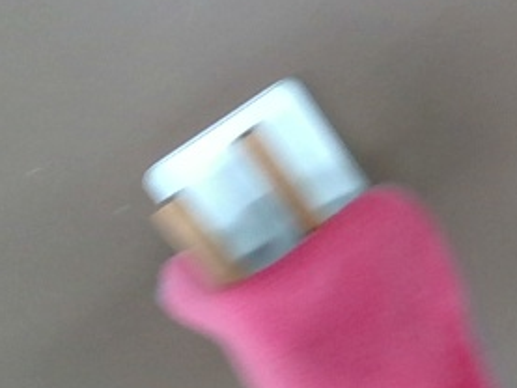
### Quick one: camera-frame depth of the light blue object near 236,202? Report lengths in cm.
44.4

